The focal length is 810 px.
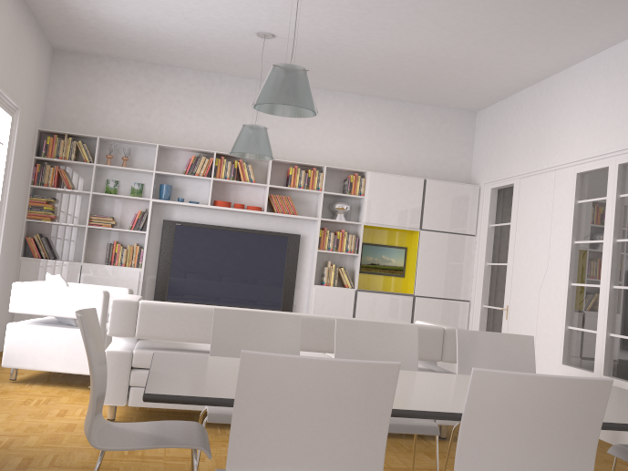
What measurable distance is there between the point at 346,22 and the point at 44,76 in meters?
3.90

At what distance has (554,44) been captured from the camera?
24.1 ft

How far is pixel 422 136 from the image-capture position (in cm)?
1049

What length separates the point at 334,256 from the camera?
33.4 ft

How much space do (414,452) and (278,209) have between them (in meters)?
5.72

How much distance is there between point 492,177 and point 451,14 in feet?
11.0

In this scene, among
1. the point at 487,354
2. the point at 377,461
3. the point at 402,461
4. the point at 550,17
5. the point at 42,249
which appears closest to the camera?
the point at 377,461

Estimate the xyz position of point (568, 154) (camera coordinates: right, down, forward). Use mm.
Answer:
(2531, -806, 7885)

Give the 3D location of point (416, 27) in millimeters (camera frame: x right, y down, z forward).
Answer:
(949, -1916, 7347)

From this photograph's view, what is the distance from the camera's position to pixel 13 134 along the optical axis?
8.08 metres

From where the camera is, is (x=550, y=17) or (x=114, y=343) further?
(x=550, y=17)

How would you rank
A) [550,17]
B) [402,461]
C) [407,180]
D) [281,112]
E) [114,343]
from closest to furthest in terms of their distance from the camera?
1. [402,461]
2. [281,112]
3. [114,343]
4. [550,17]
5. [407,180]

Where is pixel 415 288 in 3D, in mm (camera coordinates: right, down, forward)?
(1261, 657, 10025)

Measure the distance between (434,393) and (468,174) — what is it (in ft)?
24.8

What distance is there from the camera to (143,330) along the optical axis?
5.73m

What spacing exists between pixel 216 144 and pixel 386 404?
7.92 metres

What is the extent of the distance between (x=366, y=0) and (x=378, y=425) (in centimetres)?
504

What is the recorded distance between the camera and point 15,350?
6956 mm

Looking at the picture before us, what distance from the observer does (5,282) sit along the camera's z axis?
8.65 metres

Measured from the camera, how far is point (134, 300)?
575 cm

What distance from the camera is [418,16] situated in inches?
277

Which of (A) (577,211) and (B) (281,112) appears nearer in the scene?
(B) (281,112)

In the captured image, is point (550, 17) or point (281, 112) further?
point (550, 17)
